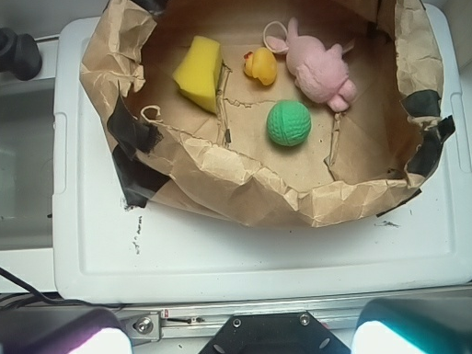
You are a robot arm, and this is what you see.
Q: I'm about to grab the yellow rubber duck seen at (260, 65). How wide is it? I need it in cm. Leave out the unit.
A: 3.0
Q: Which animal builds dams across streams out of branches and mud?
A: Beavers build dams across streams out of branches and mud.
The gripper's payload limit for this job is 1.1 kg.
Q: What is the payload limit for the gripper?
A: The payload limit is 1.1 kg.
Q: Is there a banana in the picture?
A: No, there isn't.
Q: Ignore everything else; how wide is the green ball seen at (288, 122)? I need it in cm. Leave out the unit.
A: 3.9
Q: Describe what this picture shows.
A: A brown paper container patched with black tape holds a yellow sponge-like block, a small yellow duck, a green ball and a pink soft toy, with parts of a gripper at the bottom edge.
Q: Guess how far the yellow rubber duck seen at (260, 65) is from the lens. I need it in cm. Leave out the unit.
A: 27.5
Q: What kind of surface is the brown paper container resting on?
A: A white plastic surface
